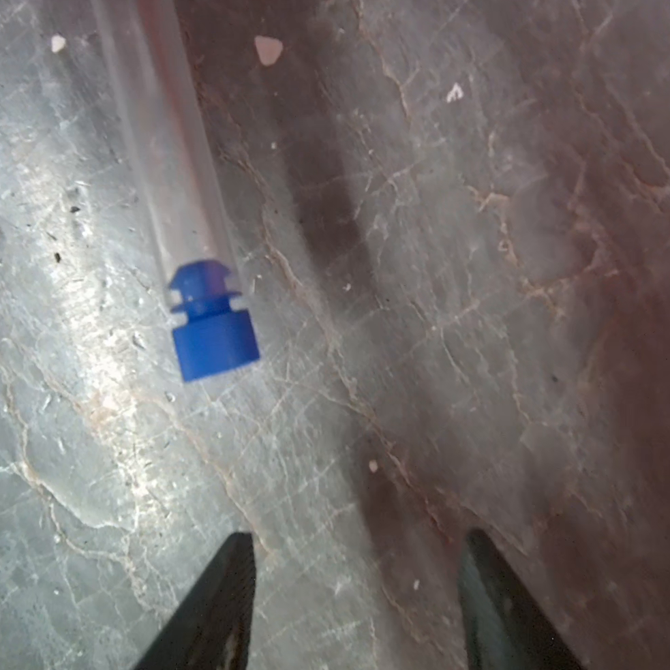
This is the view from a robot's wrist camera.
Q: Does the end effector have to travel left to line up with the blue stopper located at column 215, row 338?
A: yes
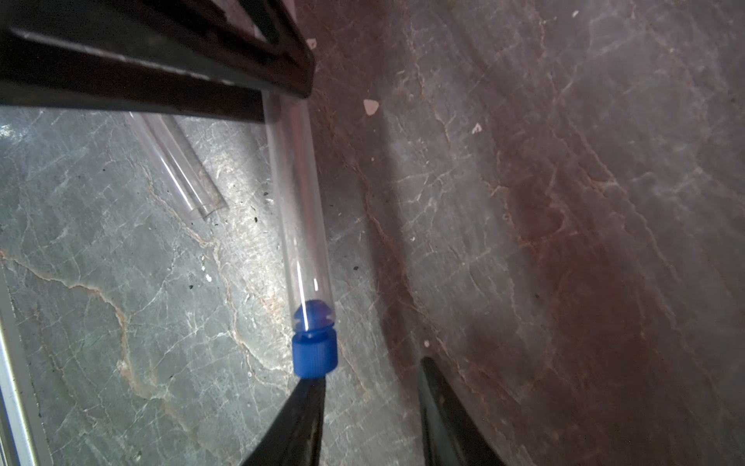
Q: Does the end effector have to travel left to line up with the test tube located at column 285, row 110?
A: yes
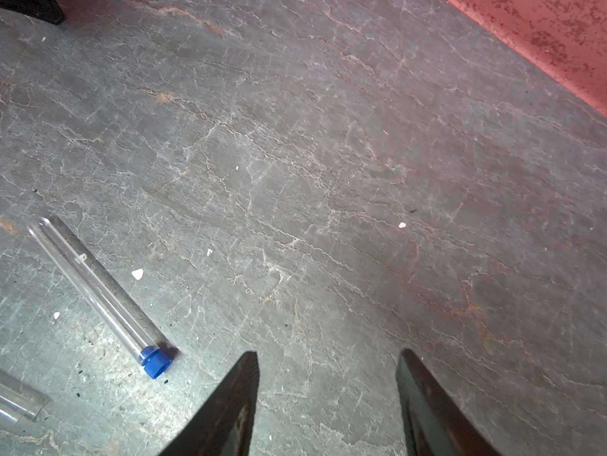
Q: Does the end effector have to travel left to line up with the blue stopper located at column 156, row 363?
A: yes
